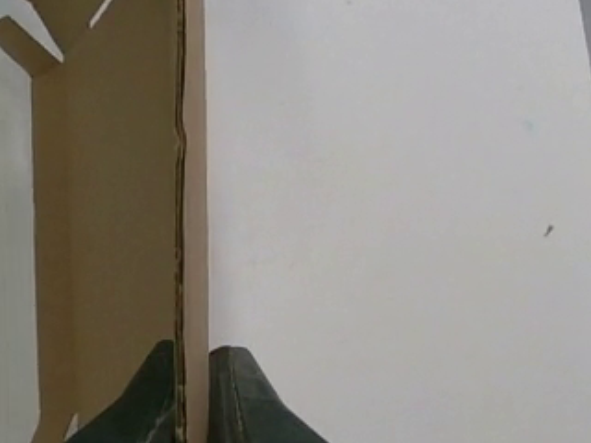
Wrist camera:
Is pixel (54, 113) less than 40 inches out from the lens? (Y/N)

Y

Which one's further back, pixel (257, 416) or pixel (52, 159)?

pixel (52, 159)

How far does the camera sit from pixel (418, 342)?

about 19.4 inches

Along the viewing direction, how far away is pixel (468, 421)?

about 19.4 inches

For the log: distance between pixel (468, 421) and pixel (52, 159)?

about 12.5 inches

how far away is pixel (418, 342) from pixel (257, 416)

about 15.9 inches

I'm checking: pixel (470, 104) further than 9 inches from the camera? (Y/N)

Y

